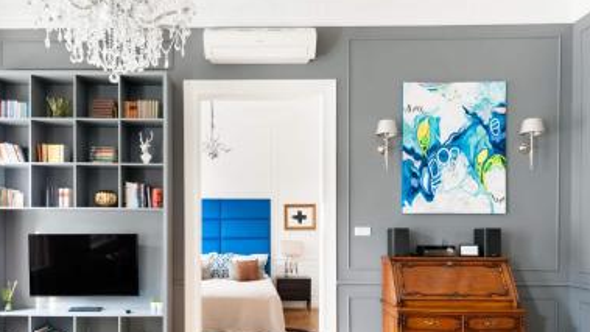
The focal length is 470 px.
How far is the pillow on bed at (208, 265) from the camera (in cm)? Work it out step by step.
Opposite edges: (208, 253), (204, 279)
Physical size ≈ 36.7 cm
Size in the image = √((208 - 204)² + (279 - 253)²) = 26 px
Distance = focal length × physical size / size in the image = 470 × 36.7 / 26 = 663.4 cm
